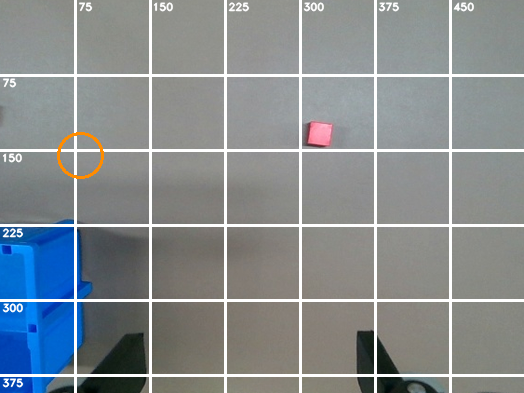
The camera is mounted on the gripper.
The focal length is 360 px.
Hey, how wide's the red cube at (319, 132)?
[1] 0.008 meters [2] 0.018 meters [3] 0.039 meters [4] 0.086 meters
3
